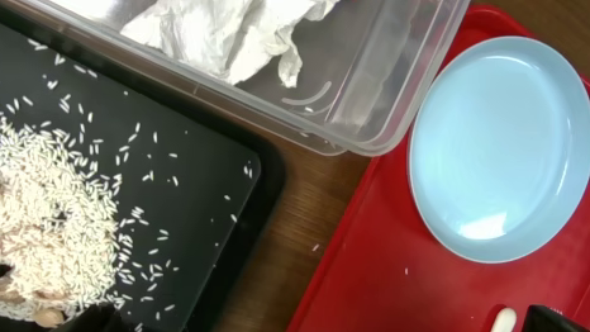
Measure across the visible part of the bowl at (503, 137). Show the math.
Real span ≈ 18.6 cm
Opposite edges: (502, 37), (502, 261)
Apparent span = 261 − 37 = 224 px
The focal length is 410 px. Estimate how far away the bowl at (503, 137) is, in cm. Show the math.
Distance = focal length × real span ÷ apparent span = 410 × 18.6 ÷ 224 = 34.0 cm
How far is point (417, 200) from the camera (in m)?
0.32
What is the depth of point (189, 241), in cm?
28.8
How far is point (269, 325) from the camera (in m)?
0.32
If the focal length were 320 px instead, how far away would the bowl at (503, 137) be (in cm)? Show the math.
Distance = focal length × real span ÷ apparent span = 320 × 18.6 ÷ 224 = 26.6 cm
